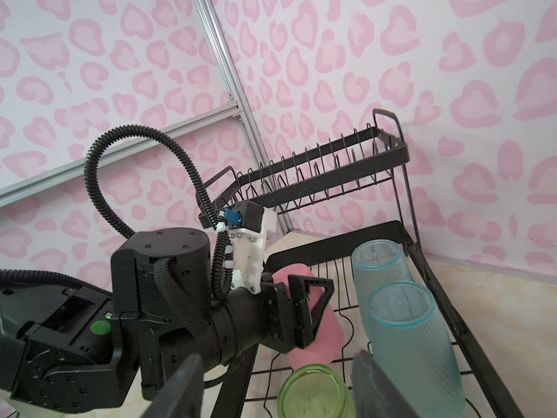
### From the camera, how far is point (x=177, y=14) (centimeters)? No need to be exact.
70 cm

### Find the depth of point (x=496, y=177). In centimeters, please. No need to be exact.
39 cm

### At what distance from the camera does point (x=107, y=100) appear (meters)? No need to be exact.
0.62 m

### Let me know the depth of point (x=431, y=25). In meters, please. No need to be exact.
0.38 m

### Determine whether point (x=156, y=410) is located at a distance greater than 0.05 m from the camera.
yes

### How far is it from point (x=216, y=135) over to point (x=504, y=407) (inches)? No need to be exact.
30 in

